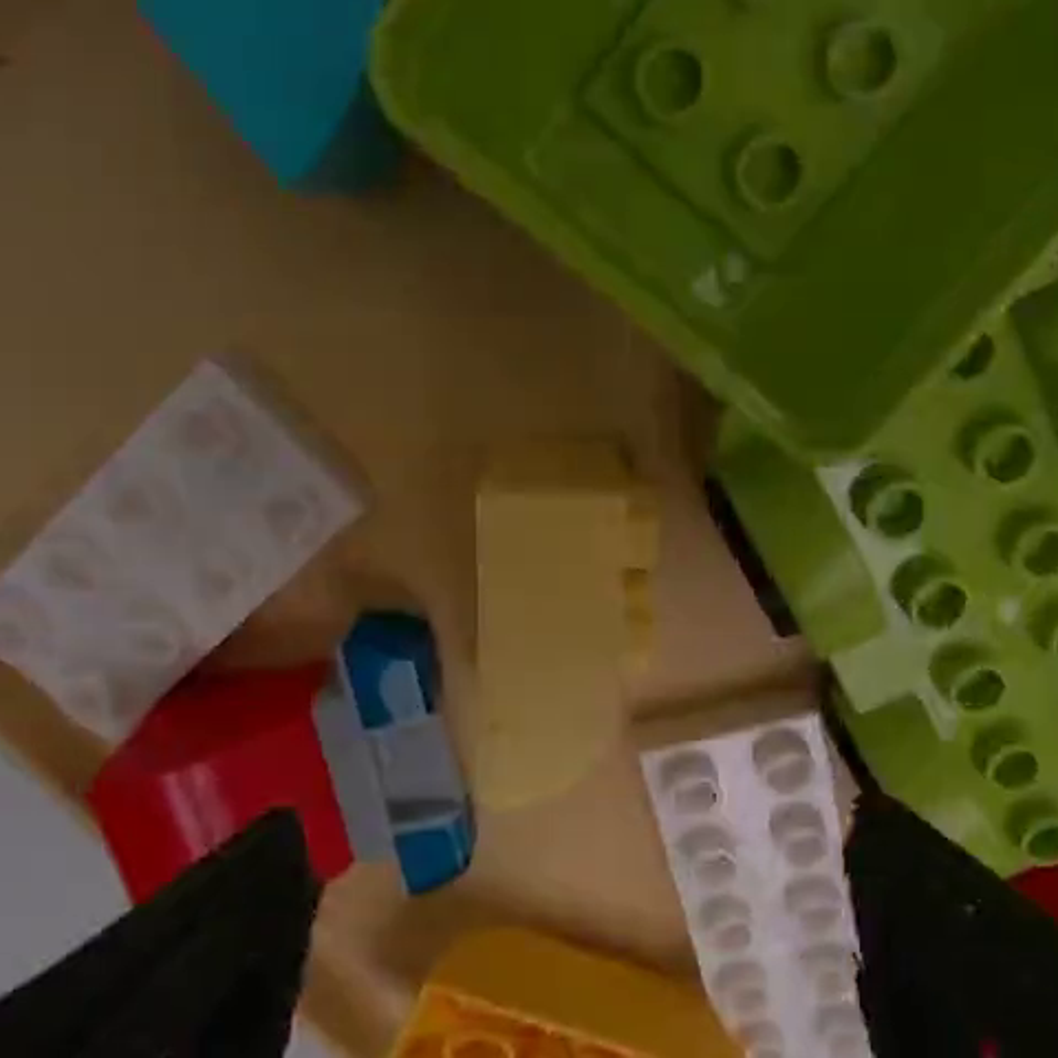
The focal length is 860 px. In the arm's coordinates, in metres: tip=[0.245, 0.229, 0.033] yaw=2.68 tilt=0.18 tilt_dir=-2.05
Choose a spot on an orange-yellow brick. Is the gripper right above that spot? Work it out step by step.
Orange-yellow brick: pixel (516, 1019)
Going straight down, the gripper lands at: (581, 725)
Offset right in the image ~ -0.013 m
Offset up in the image ~ -0.067 m
Image right, in the arm's axes = (cos(yaw), sin(yaw)) = (cos(2.68), sin(2.68)) = (-0.895, 0.445)
Image up, in the arm's axes = (-sin(yaw), cos(yaw)) = (-0.445, -0.895)
Move = offset right * image right + offset up * image up = -0.013 * (-0.895, 0.445) + (-0.067) * (-0.445, -0.895) = (0.041, 0.054) m
Goal = tip + move = (0.245, 0.229) + (0.041, 0.054) = (0.286, 0.283) m
Distance to move = sqrt(0.041**2 + 0.054**2) = 0.068 m
Lined up (within 0.02 m)? 0.068 >= 0.02, so no
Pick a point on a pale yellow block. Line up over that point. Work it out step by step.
Pale yellow block: pixel (547, 631)
Going straight down, the gripper lands at: (581, 725)
Offset right in the image ~ -0.005 m
Offset up in the image ~ 0.014 m
Image right, in the arm's axes = (cos(yaw), sin(yaw)) = (cos(2.68), sin(2.68)) = (-0.895, 0.445)
Image up, in the arm's axes = (-sin(yaw), cos(yaw)) = (-0.445, -0.895)
Move = offset right * image right + offset up * image up = -0.005 * (-0.895, 0.445) + 0.014 * (-0.445, -0.895) = (-0.002, -0.015) m
Goal = tip + move = (0.245, 0.229) + (-0.002, -0.015) = (0.243, 0.214) m
Distance to move = sqrt((-0.002)**2 + (-0.015)**2) = 0.015 m
Already lined up (within 0.02 m)? 0.015 < 0.02, so yes
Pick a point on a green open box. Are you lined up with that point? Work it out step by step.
Green open box: pixel (761, 201)
Going straight down, the gripper lands at: (581, 725)
Offset right in the image ~ 0.023 m
Offset up in the image ~ 0.070 m
Image right, in the arm's axes = (cos(yaw), sin(yaw)) = (cos(2.68), sin(2.68)) = (-0.895, 0.445)
Image up, in the arm's axes = (-sin(yaw), cos(yaw)) = (-0.445, -0.895)
Move = offset right * image right + offset up * image up = 0.023 * (-0.895, 0.445) + 0.070 * (-0.445, -0.895) = (-0.052, -0.052) m
Goal = tip + move = (0.245, 0.229) + (-0.052, -0.052) = (0.193, 0.177) m
Distance to move = sqrt((-0.052)**2 + (-0.052)**2) = 0.074 m
Lined up (within 0.02 m)? 0.074 >= 0.02, so no
